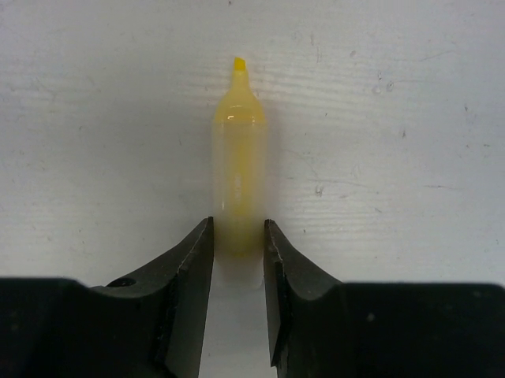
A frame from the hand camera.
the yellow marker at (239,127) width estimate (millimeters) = 24
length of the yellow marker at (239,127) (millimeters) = 89
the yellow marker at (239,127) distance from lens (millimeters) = 133
